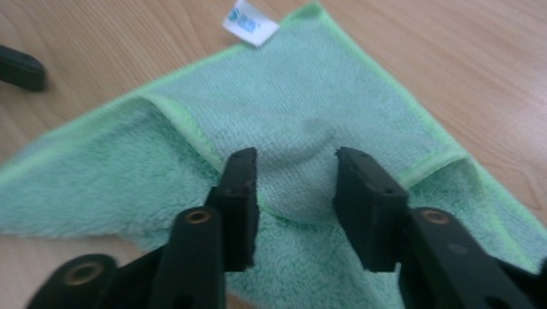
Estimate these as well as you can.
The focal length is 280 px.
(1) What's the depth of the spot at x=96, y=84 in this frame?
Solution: The spot at x=96, y=84 sits about 0.180m away.
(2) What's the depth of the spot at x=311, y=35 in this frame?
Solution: The spot at x=311, y=35 sits about 0.190m away.
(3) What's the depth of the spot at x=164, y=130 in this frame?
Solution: The spot at x=164, y=130 sits about 0.156m away.
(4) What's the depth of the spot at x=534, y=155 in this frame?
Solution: The spot at x=534, y=155 sits about 0.146m away.
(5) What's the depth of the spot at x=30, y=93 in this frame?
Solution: The spot at x=30, y=93 sits about 0.180m away.
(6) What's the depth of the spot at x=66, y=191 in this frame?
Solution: The spot at x=66, y=191 sits about 0.135m away.
